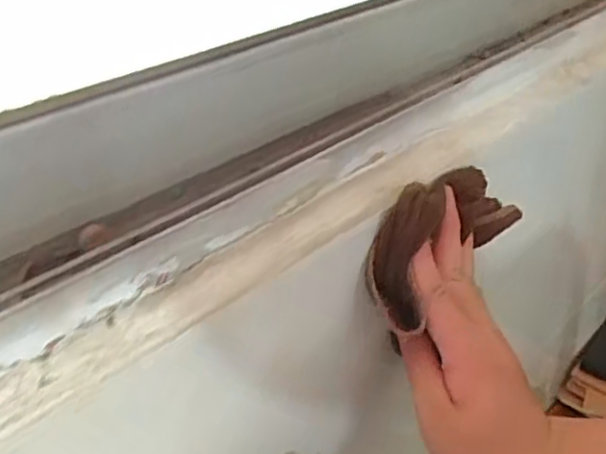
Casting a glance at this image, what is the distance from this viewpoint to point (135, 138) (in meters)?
0.313

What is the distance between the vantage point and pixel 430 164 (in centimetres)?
40.1

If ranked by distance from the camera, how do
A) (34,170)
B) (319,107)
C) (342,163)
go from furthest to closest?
(319,107) → (342,163) → (34,170)

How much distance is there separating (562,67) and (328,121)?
0.679ft

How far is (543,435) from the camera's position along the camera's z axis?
358mm

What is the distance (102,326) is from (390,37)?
10.90 inches

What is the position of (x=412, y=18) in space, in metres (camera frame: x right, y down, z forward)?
(0.076, -0.144, 0.438)

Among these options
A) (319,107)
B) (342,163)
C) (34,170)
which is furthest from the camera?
(319,107)

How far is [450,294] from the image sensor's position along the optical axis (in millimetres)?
368

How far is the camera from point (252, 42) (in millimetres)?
350

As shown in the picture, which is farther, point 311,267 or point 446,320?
point 446,320

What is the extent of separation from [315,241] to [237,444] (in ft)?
0.395

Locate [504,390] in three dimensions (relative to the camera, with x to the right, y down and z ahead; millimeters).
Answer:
(115, 93, 361)

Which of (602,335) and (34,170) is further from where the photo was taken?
(602,335)

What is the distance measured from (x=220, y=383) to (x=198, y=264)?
6.3 cm

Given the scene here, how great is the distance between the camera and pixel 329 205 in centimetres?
35.1

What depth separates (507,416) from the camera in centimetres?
35.7

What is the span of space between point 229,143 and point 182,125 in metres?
0.036

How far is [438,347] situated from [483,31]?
0.268 meters

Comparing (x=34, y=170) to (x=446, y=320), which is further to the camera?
(x=446, y=320)

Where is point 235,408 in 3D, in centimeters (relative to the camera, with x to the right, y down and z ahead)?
(-3.6, 9.5, 33.3)

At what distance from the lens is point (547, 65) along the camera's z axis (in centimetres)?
47.2

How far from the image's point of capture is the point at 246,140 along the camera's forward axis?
371 millimetres
